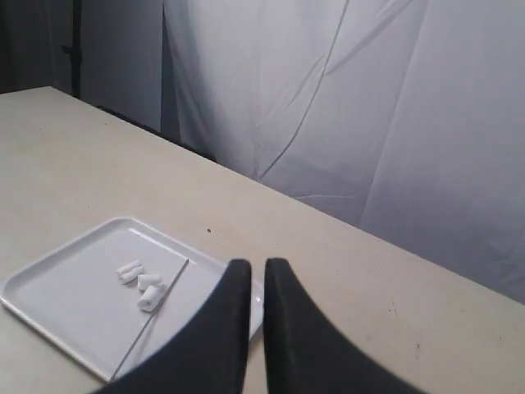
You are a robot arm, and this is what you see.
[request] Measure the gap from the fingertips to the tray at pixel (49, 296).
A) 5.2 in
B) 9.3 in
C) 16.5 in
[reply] C
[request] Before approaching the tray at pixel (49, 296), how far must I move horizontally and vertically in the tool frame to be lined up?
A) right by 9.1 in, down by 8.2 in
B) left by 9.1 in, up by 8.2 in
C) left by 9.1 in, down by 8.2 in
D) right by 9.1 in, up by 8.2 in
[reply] C
